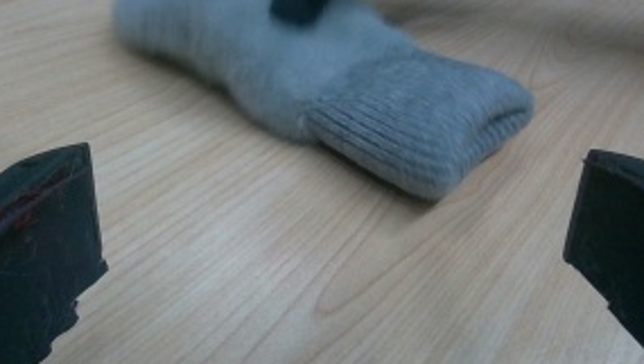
The estimated depth of pixel (333, 68) from the camera is 21.0 centimeters.
A string stretched from pixel (184, 240) to pixel (428, 130) would measure 9.4 centimeters.
Seen from the camera, pixel (123, 256) lies at a depth of 15.8 centimeters.
In this photo, of pixel (331, 206) and pixel (80, 177), the more distant one is pixel (331, 206).
The segment joining pixel (331, 206) and pixel (333, 68) has a length of 6.2 centimeters.
